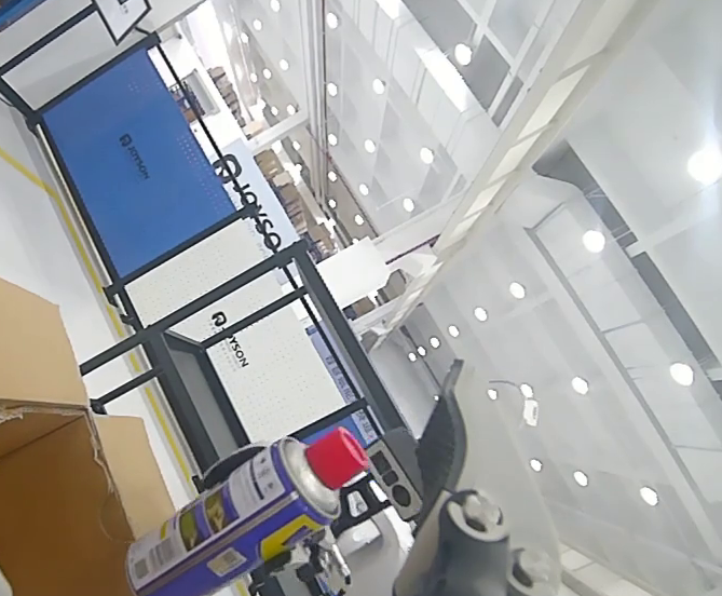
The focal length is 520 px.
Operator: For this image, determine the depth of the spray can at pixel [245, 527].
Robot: 32 centimetres from the camera.
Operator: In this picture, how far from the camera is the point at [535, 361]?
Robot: Looks like 666 centimetres.
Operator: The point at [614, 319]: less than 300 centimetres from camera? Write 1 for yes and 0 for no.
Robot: 0
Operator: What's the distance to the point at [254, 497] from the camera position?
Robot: Around 33 centimetres.
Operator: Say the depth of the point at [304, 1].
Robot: 517 centimetres from the camera.
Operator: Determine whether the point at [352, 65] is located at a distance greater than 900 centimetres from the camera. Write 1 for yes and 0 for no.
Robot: 0
